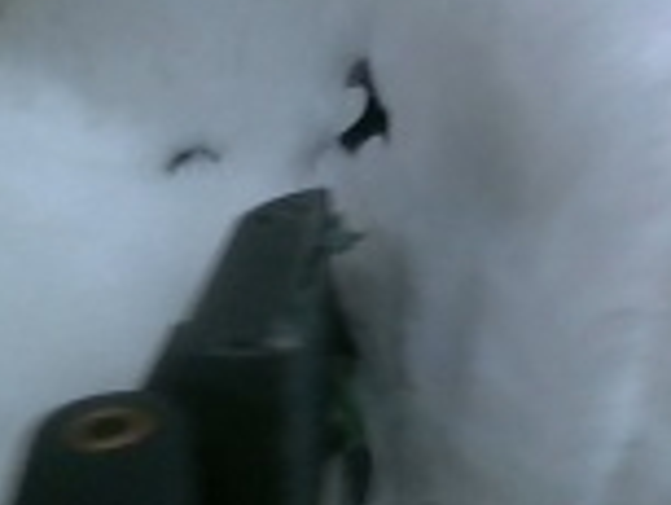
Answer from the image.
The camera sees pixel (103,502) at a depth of 6.5 cm.
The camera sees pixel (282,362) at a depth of 7.6 cm.
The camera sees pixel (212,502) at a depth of 7.6 cm.
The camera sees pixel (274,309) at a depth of 8.2 cm.
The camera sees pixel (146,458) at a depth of 6.9 cm.
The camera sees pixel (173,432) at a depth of 7.1 cm.
